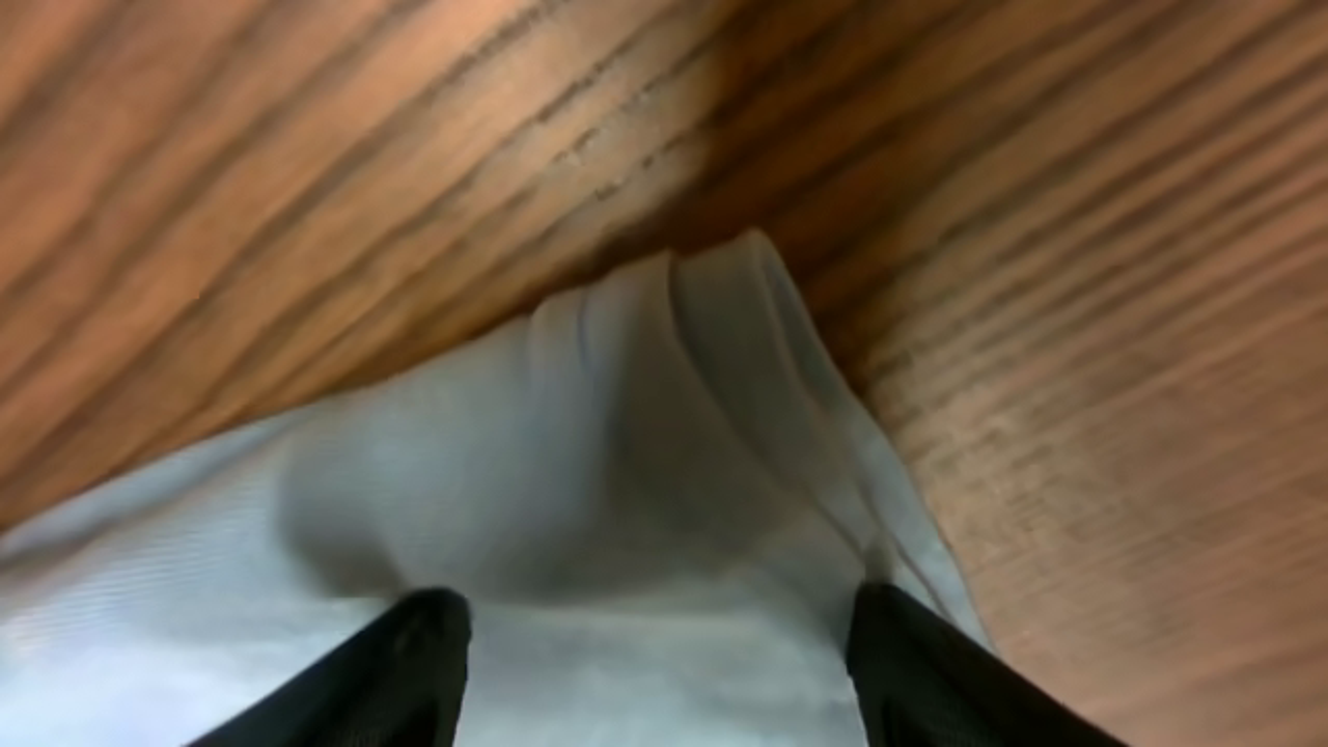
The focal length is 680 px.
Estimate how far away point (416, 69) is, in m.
0.07
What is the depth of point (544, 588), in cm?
9.8
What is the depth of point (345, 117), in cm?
7.6
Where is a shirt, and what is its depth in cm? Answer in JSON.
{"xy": [623, 457], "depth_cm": 8.8}
